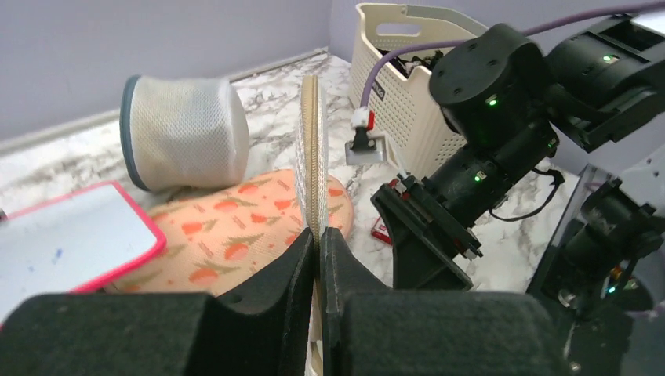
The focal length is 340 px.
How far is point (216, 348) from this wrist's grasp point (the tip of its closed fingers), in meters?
0.12

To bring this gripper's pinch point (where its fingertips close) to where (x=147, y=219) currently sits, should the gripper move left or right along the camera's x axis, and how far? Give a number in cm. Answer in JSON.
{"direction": "left", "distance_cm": 15.4}

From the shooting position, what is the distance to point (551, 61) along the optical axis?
26.8cm

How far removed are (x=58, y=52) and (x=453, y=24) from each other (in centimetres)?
75.2

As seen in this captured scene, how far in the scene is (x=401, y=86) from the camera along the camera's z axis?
55.5 cm

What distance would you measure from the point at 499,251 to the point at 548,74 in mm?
352

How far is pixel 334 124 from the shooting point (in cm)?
70.9

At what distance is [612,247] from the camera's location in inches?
17.52

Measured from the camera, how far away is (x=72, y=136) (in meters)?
0.57

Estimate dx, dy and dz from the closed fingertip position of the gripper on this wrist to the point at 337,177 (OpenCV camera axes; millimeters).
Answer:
(10, -44, 441)

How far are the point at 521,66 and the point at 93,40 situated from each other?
2.120 ft

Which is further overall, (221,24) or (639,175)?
(221,24)

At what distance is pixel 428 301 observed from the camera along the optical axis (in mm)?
34

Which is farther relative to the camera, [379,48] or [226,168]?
[379,48]

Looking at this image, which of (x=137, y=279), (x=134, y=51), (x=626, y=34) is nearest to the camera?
(x=626, y=34)

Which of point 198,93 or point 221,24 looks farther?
point 221,24

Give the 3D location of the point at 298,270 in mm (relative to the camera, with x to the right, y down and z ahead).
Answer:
(-10, 22, 95)

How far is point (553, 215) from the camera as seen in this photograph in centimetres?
59.8

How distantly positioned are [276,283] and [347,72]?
2.898ft

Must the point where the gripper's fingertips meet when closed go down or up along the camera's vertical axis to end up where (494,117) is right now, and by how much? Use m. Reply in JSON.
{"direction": "up", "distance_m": 0.071}

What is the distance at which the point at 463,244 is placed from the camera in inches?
10.64

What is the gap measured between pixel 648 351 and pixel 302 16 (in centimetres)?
94.1

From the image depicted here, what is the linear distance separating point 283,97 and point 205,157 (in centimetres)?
36.7

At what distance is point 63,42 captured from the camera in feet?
1.74

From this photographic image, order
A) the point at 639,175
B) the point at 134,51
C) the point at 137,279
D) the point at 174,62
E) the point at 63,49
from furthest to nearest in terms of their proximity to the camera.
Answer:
the point at 174,62 > the point at 134,51 > the point at 63,49 > the point at 639,175 > the point at 137,279

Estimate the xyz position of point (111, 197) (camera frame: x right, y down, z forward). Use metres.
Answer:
(-0.252, 0.005, 0.379)

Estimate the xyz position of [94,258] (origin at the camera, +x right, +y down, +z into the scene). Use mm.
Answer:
(-173, 47, 242)
